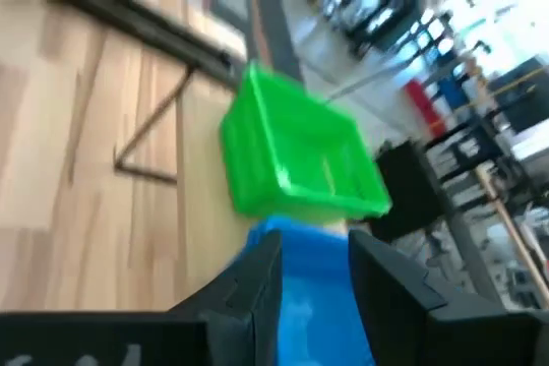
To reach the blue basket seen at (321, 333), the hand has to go right.
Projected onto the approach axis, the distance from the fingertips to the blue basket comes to 98mm.
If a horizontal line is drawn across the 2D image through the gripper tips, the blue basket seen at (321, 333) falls below it.
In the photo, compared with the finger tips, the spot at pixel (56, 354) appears lower.
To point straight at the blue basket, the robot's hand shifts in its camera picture down.
